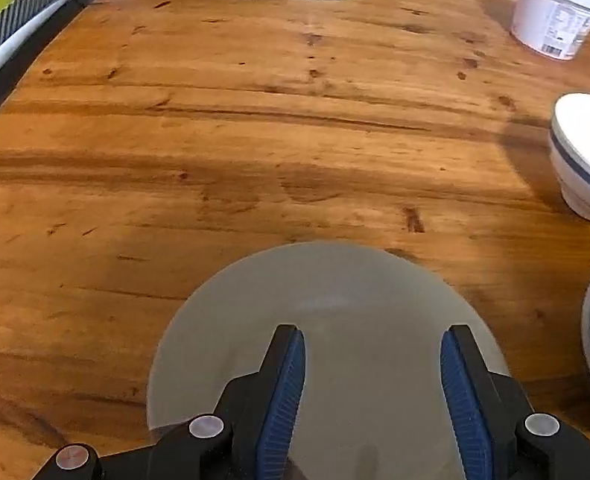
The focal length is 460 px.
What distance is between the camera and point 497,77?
15.66 inches

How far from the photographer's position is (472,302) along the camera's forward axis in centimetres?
24.0

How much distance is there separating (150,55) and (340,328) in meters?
0.305

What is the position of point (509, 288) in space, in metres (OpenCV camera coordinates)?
(0.124, 0.029, 0.247)

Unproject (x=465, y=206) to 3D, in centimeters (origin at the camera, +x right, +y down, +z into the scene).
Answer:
(11.1, -2.1, 28.4)

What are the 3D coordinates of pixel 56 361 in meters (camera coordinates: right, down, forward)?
(-0.123, 0.061, 0.206)

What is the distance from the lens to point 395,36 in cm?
42.9

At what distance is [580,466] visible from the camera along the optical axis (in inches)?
2.34

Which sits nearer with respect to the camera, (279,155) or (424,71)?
(279,155)

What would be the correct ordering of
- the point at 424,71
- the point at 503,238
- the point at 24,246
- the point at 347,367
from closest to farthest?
the point at 347,367 < the point at 24,246 < the point at 503,238 < the point at 424,71

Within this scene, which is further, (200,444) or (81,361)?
(81,361)

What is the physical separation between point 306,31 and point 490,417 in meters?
0.416

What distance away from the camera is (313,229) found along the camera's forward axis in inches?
10.45

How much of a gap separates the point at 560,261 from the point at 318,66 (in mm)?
253

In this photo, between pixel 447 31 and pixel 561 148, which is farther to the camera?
pixel 447 31

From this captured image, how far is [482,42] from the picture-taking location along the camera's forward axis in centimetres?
44.5

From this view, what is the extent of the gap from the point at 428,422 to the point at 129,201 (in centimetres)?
20.9

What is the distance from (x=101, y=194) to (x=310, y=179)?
13.5cm

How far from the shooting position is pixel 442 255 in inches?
10.20

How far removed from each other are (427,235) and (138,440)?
0.198 m

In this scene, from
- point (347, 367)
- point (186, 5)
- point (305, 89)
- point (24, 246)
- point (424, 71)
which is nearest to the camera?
point (347, 367)

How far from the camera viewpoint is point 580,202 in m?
0.271

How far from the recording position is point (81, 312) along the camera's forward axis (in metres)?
0.224
